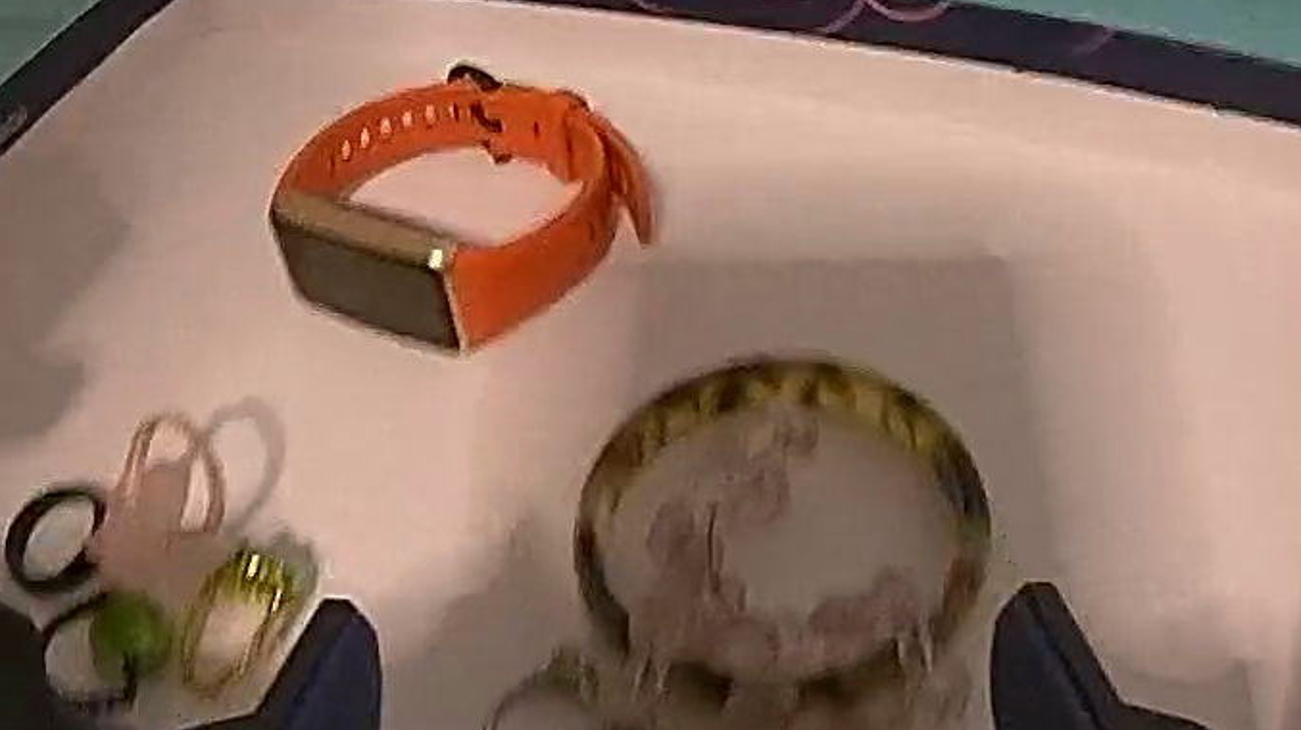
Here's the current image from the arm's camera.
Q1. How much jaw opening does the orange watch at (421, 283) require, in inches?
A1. about 3 inches

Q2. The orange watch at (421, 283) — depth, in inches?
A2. about 8 inches

